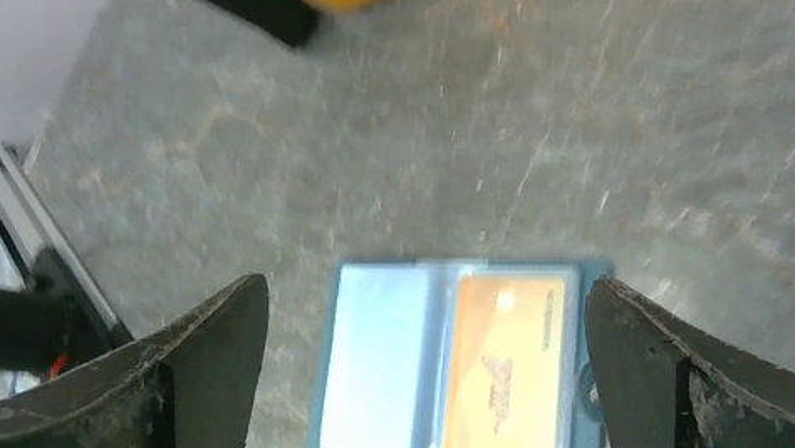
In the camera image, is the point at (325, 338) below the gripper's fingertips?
yes
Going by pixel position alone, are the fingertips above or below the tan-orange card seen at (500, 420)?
above
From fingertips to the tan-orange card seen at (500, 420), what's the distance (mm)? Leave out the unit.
150
